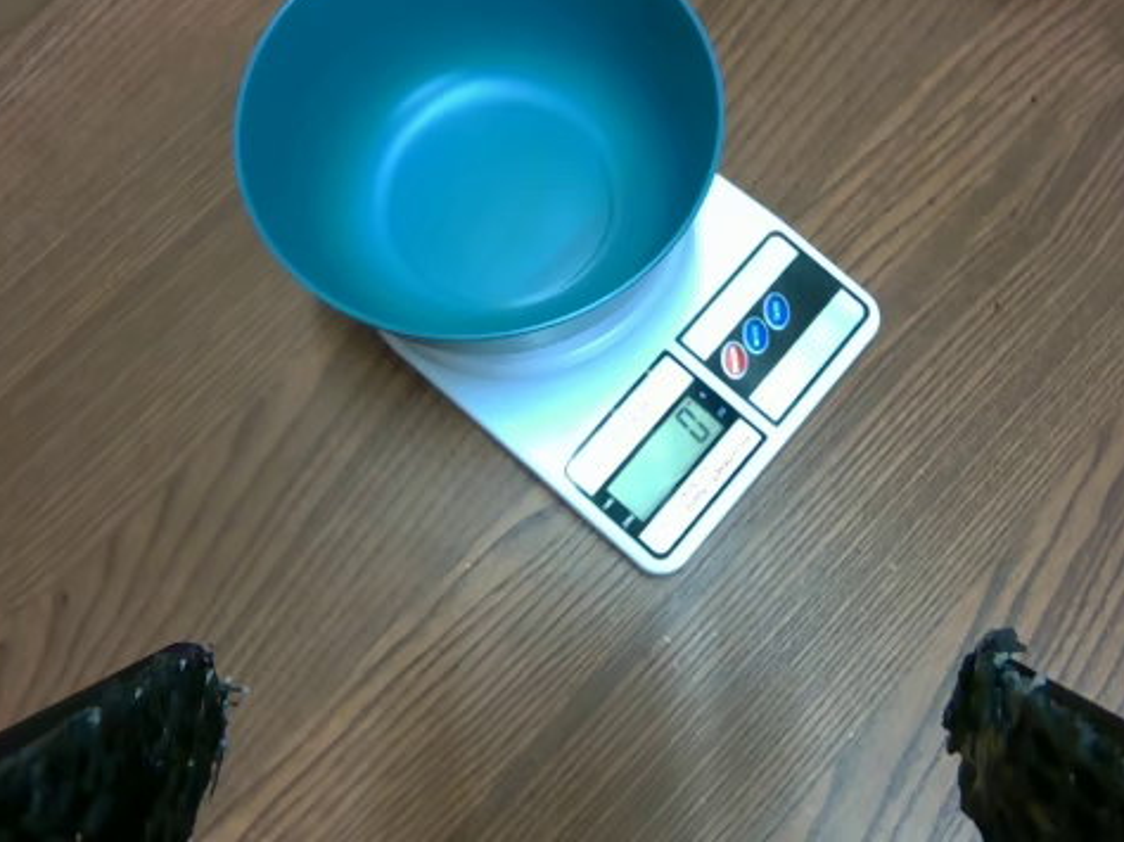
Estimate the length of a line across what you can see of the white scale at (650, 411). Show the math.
True size ≈ 15.0 cm
Edge pixels: (525, 462), (755, 203)
Size in pixels = √((755 − 525)² + (462 − 203)²) = 346 px
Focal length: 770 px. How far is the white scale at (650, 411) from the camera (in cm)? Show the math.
Distance = focal length × true size / size in pixels = 770 × 15.0 / 346 = 33.4 cm
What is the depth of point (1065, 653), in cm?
30.7
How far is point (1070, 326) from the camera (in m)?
0.341
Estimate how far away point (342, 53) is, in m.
0.296
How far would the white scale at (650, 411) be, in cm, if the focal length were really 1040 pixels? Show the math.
Distance = focal length × true size / size in pixels = 1040 × 15.0 / 346 = 45.1 cm
